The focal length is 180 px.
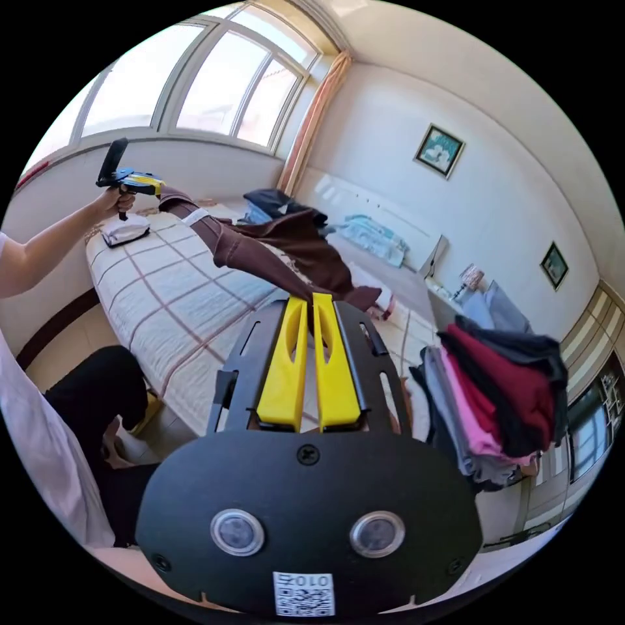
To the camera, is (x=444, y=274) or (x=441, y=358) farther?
(x=444, y=274)

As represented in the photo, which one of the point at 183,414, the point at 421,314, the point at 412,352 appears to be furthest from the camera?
the point at 421,314

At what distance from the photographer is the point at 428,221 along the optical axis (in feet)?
5.341

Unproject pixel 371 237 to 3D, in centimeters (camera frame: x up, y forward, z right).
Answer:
(78.1, 160.3, 55.3)

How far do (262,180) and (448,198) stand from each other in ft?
6.723

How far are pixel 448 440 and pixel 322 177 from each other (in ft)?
8.281

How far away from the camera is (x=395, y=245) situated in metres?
1.651

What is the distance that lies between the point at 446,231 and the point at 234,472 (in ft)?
7.882

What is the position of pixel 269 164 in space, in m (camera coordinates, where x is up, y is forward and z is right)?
(1.629, 1.483, -0.462)

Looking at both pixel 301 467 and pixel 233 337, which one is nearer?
pixel 301 467

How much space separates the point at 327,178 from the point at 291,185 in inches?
17.78

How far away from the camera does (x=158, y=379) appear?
31.9 cm

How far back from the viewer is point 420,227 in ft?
5.554

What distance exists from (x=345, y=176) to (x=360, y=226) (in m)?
0.806

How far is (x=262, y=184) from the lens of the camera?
160.0 cm

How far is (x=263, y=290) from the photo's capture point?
61.9 cm

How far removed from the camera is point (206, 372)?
0.350 metres

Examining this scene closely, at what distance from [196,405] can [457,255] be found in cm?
250.2

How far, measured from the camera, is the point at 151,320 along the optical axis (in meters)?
0.367

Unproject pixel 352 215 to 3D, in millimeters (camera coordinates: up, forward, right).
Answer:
(1155, 1825, 433)

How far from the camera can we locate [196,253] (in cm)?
63.0

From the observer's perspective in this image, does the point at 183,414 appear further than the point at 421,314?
No

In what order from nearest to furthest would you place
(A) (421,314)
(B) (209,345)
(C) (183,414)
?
(C) (183,414), (B) (209,345), (A) (421,314)
